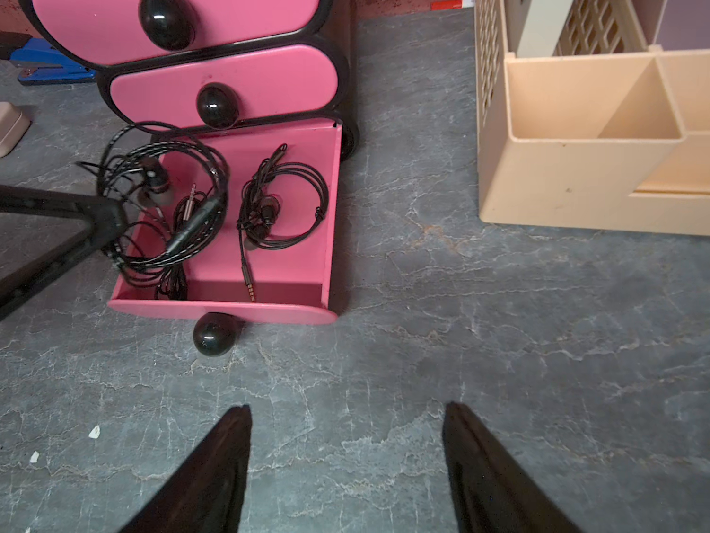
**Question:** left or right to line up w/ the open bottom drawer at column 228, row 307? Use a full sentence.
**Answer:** In the photo, the open bottom drawer at column 228, row 307 is found to the left of the gripper.

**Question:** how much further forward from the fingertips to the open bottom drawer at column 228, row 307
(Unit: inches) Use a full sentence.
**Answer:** The forward offset of the open bottom drawer at column 228, row 307 from the gripper's fingertips along the tool axis is 4.5 in.

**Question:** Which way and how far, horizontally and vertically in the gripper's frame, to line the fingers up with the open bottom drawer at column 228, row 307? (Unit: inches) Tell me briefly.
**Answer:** It's 3.1 in left and 1.9 in down.

